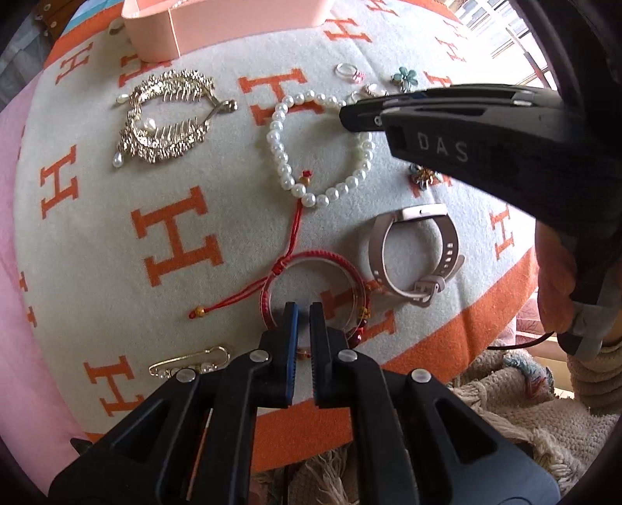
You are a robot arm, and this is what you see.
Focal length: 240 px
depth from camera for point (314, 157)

Looking through the camera, point (314, 157) is about 13.8 centimeters away.

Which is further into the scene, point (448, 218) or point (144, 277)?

Measured from the camera, the farther of point (448, 218) and point (144, 277) is point (448, 218).

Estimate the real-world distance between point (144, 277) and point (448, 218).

The distance of point (144, 277) from point (448, 218) is about 18.9 centimeters.

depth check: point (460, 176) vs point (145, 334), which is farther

Ranking point (460, 176) and point (145, 334) by depth, the farther comes out as point (145, 334).

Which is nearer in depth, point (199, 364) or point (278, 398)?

Of point (199, 364) and point (278, 398), the one in front from the camera's view is point (278, 398).

